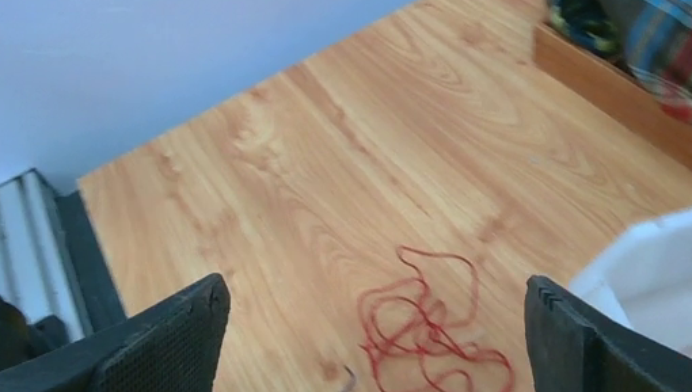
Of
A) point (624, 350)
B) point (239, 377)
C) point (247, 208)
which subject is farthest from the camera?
point (247, 208)

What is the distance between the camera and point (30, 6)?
0.56m

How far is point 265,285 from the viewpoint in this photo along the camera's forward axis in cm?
48.2

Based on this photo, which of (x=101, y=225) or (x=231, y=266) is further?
(x=101, y=225)

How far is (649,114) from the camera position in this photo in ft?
1.52

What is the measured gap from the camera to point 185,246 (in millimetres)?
531

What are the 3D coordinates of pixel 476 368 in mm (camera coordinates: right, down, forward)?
(91, 119, 393)

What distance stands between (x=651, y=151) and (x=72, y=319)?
1.670 feet

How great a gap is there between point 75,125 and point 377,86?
32.0 centimetres

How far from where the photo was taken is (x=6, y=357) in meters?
0.35

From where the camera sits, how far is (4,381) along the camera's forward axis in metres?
0.09

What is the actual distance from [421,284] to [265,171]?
203mm

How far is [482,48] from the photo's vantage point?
2.009ft

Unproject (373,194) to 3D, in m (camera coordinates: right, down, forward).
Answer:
(0.026, -0.001, 0.517)

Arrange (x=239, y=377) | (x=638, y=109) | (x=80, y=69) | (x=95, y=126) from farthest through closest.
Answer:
(x=95, y=126), (x=80, y=69), (x=638, y=109), (x=239, y=377)

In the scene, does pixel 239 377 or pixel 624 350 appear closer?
pixel 624 350

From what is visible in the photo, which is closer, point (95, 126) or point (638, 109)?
point (638, 109)

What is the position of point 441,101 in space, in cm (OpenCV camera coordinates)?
(9.6, -9.4, 57.5)

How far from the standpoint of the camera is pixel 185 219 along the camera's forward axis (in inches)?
21.78

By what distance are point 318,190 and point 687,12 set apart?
1.062ft

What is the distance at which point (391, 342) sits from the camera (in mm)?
421

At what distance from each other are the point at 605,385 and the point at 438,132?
473 millimetres

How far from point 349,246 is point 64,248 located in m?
0.28
